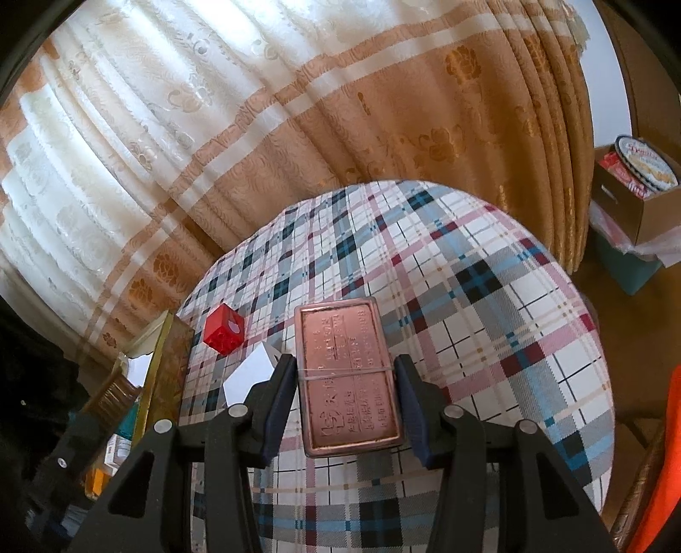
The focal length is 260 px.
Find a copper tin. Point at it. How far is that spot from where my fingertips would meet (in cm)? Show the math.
Where the fingertips would meet: pixel (345, 365), depth ~ 12.9 cm
Copper tin: pixel (348, 413), depth ~ 9.8 cm
Forward = object depth - fingertip depth = 9.8 - 12.9 = -3.1 cm
Right of the fingertips ~ 0.1 cm
Down from the fingertips ~ 1.2 cm
Straight-line distance = sqrt(forward**2 + right**2 + down**2) = sqrt((-3.1)**2 + 0.1**2 + 1.2**2) = 3.3 cm
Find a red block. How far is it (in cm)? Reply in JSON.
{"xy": [223, 329], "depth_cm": 23.1}
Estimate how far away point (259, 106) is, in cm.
28.9
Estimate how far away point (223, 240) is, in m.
0.486
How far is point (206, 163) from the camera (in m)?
0.361
